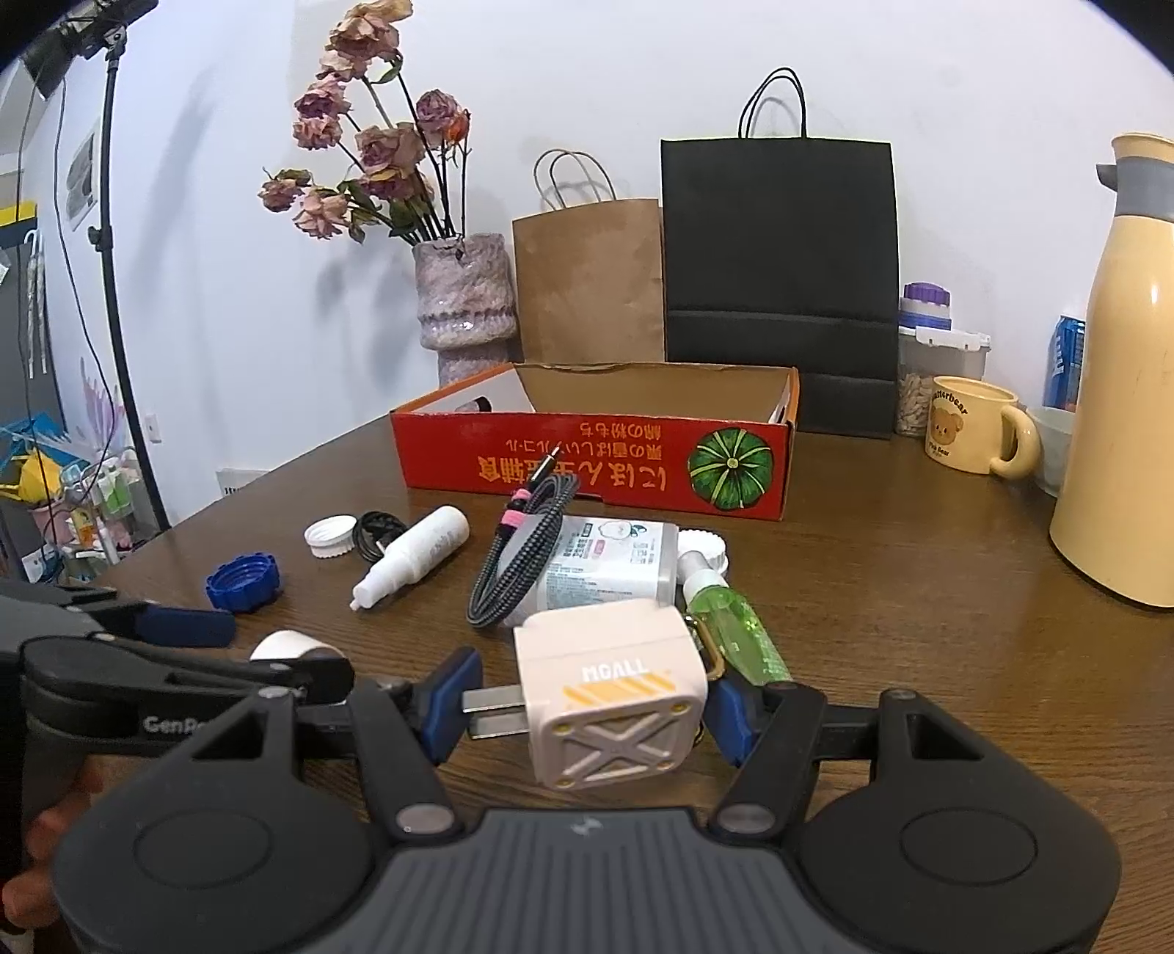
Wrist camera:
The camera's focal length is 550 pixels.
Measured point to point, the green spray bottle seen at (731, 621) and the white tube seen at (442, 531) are 19.8 cm apart.
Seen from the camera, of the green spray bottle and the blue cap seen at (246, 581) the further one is the blue cap.
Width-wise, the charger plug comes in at 5.2 cm.
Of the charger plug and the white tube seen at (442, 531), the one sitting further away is the white tube.
